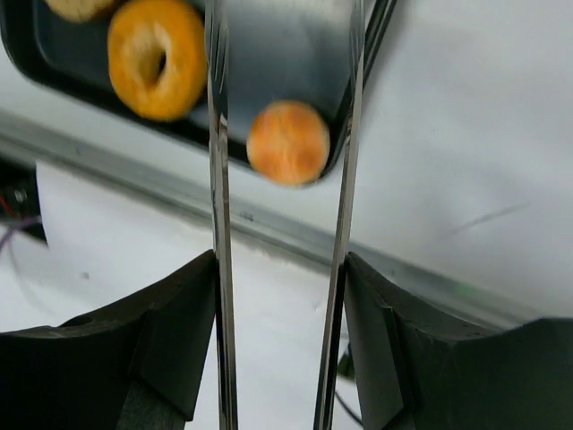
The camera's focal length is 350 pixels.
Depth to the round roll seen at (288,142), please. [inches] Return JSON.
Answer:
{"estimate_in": 10.4}
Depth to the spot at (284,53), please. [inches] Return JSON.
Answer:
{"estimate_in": 11.1}
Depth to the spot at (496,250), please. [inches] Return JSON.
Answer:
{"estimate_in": 11.7}
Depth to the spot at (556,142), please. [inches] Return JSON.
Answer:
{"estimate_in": 9.9}
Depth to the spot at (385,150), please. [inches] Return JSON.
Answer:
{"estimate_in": 11.4}
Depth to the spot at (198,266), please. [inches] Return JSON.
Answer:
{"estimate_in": 4.8}
